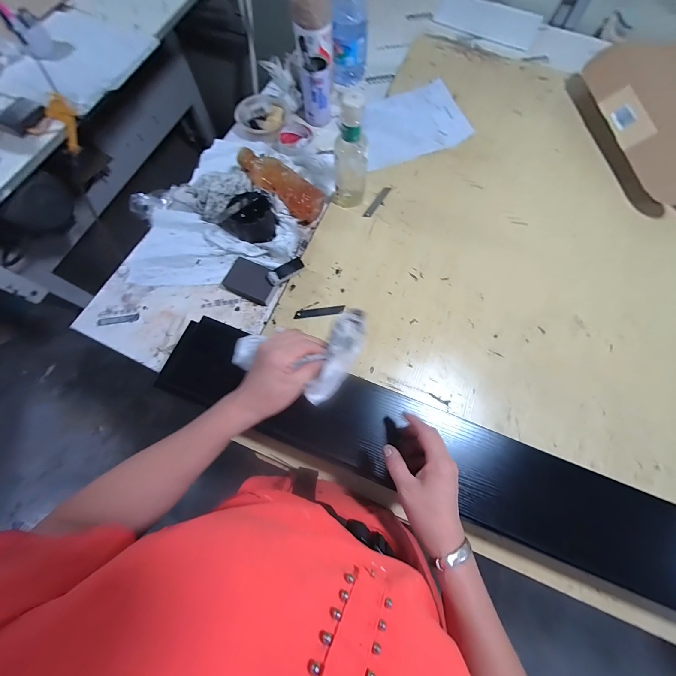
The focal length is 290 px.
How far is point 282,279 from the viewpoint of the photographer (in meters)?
0.57

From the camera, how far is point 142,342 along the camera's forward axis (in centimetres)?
56.0

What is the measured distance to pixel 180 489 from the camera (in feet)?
1.06

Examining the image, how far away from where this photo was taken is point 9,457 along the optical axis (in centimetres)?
127.4

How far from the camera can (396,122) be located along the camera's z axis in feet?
2.42

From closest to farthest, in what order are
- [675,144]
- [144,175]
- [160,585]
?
1. [160,585]
2. [675,144]
3. [144,175]

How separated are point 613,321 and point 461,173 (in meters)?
0.44

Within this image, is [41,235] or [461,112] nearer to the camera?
[461,112]

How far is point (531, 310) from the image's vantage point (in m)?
0.57

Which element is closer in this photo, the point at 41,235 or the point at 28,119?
the point at 28,119

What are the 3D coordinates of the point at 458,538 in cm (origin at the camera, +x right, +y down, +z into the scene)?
(12.6, 21.1, 30.3)

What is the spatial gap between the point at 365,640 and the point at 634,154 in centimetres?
97.1

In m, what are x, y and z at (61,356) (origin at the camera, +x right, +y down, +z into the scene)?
(-1.396, 0.092, 1.456)

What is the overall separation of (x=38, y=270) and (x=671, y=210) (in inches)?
78.66

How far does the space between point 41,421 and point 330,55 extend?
5.930 ft

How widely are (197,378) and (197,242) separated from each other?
32.2 centimetres

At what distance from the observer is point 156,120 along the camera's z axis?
4.627 ft

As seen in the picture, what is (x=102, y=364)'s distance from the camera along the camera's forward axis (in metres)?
1.45

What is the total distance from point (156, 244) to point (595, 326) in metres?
0.92

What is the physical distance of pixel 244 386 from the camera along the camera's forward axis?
350 mm

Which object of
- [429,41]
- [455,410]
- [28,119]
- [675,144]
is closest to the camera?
[455,410]

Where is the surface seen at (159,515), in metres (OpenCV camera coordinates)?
(-0.192, 0.191, 0.312)

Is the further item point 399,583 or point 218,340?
point 218,340
